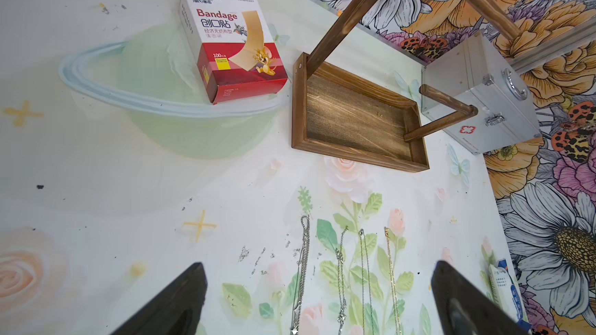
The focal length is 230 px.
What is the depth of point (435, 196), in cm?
52.9
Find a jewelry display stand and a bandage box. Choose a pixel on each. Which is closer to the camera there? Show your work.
Jewelry display stand: at (355, 121), depth ≈ 45.2 cm
Bandage box: at (227, 31), depth ≈ 30.8 cm
Compare the depths: 30.8 < 45.2
Closer to the camera: bandage box
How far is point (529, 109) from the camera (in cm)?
58.4
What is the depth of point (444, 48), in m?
0.70
